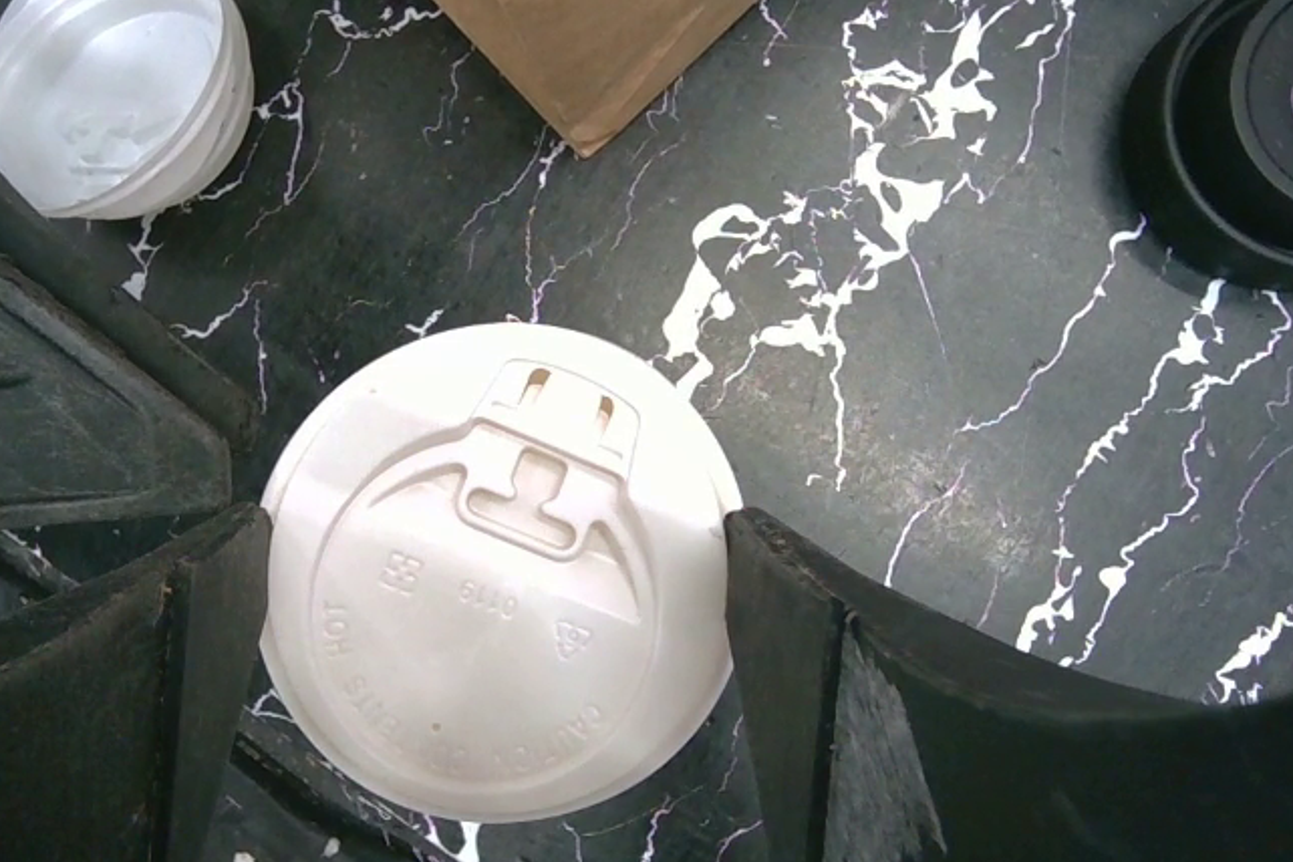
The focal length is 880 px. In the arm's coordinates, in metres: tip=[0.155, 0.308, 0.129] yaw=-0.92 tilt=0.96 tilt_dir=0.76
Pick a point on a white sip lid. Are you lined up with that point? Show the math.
White sip lid: pixel (504, 494)
Going straight down, the gripper lands at: (493, 527)
Gap right in the image ≈ 0.003 m
Gap up in the image ≈ 0.006 m
Image right, in the arm's axes = (cos(yaw), sin(yaw)) = (cos(-0.92), sin(-0.92)) = (0.606, -0.796)
Image up, in the arm's axes = (-sin(yaw), cos(yaw)) = (0.796, 0.606)
Move = gap right * image right + gap up * image up = 0.003 * (0.606, -0.796) + 0.006 * (0.796, 0.606) = (0.007, 0.001) m
Goal = tip + move = (0.155, 0.308) + (0.007, 0.001) = (0.162, 0.309) m
Distance to move = sqrt(0.007^2 + 0.001^2) = 0.007 m
Lined up (within 0.02 m)? 0.007 < 0.02, so yes
